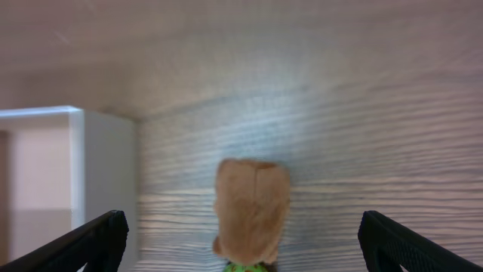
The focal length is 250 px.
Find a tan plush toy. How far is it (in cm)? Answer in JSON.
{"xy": [252, 185], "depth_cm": 23.1}
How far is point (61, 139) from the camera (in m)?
0.341
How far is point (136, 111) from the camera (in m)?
0.333
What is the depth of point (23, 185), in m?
0.342
